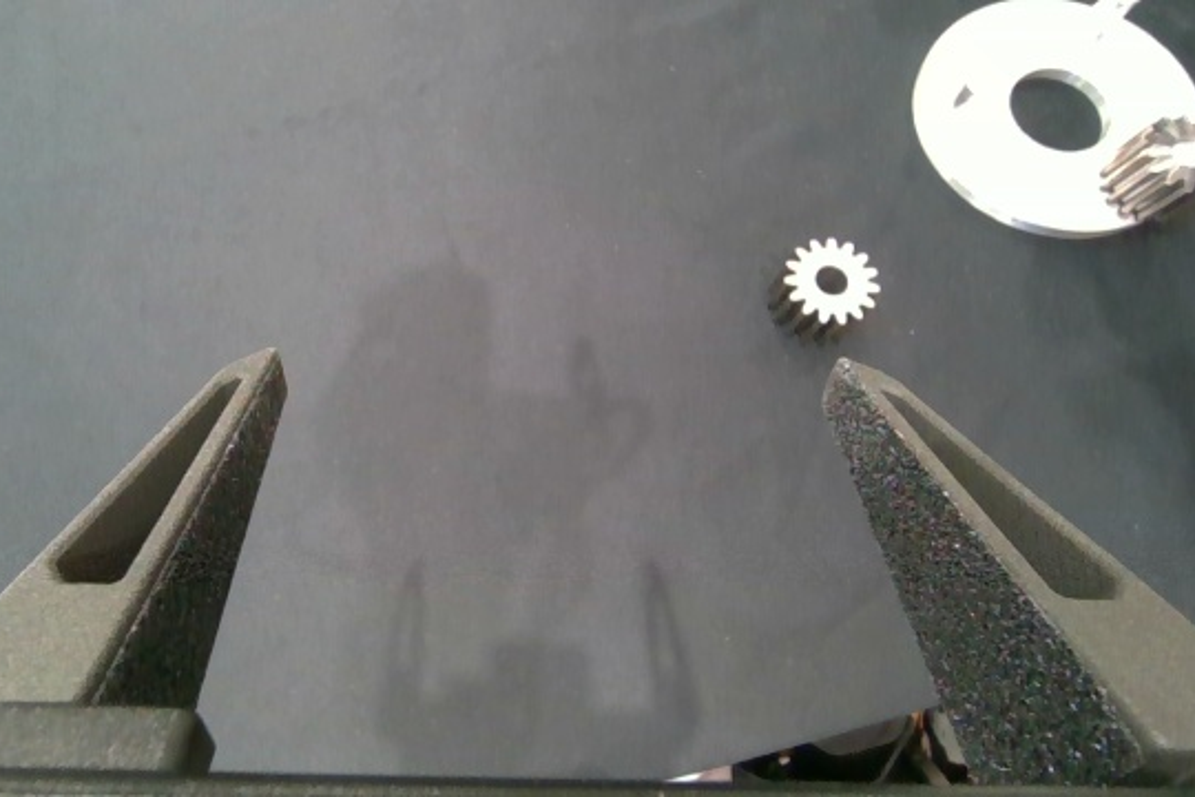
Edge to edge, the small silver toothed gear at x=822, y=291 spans 4.1 centimetres.
